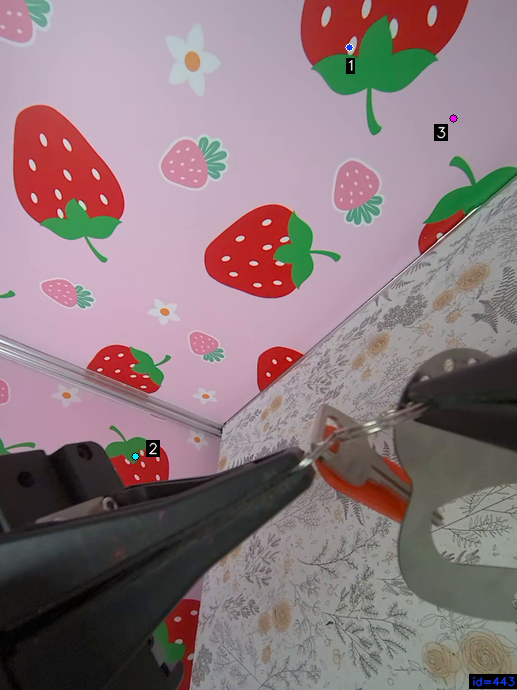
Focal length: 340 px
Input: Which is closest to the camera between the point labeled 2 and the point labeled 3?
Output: point labeled 3
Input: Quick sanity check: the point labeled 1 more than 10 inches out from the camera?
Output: yes
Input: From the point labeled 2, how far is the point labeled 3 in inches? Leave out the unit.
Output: 32.3
